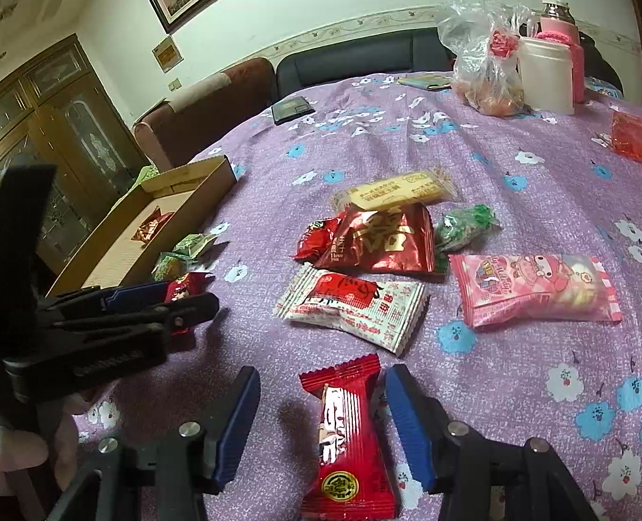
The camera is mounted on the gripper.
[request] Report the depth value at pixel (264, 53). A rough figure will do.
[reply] 160 cm.
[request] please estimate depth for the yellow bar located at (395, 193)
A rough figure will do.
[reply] 20 cm.
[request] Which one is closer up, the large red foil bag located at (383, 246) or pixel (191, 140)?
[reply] The large red foil bag located at (383, 246).
